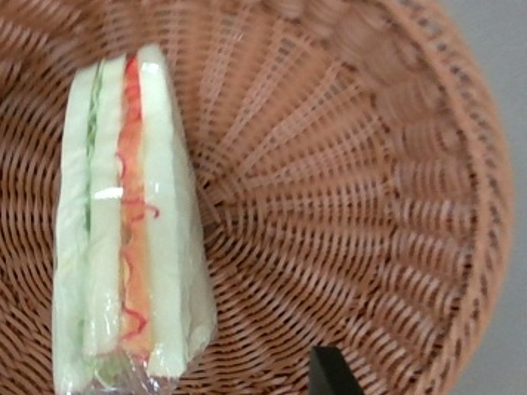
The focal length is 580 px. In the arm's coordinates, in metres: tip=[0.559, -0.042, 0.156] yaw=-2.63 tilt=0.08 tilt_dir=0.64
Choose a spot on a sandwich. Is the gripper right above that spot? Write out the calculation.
Sandwich: at (123, 237)
Going straight down, the gripper lands at: (162, 296)
Offset right in the image ≈ -0.016 m
Offset up in the image ≈ 0.017 m
Image right, in the arm's axes = (cos(yaw), sin(yaw)) = (cos(-2.63), sin(-2.63)) = (-0.872, -0.490)
Image up, in the arm's axes = (-sin(yaw), cos(yaw)) = (0.490, -0.872)
Move = offset right × image right + offset up × image up = -0.016 × (-0.872, -0.490) + 0.017 × (0.490, -0.872) = (0.022, -0.007) m
New position = tip + move = (0.559, -0.042) + (0.022, -0.007) = (0.581, -0.049) m
Distance to move = √(0.022² + (-0.007)²) = 0.023 m
Lined up (within 0.02 m)? 0.023 ≥ 0.02, so no
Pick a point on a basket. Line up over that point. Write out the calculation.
Basket: at (361, 178)
Going straight down, the gripper lands at: (162, 296)
Offset right in the image ≈ 0.092 m
Offset up in the image ≈ 0.024 m
Image right, in the arm's axes = (cos(yaw), sin(yaw)) = (cos(-2.63), sin(-2.63)) = (-0.872, -0.490)
Image up, in the arm's axes = (-sin(yaw), cos(yaw)) = (0.490, -0.872)
Move = offset right × image right + offset up × image up = 0.092 × (-0.872, -0.490) + 0.024 × (0.490, -0.872) = (-0.068, -0.066) m
New position = tip + move = (0.559, -0.042) + (-0.068, -0.066) = (0.491, -0.108) m
Distance to move = √((-0.068)² + (-0.066)²) = 0.095 m
Lined up before moving (within 0.02 m)? 0.095 ≥ 0.02, so no
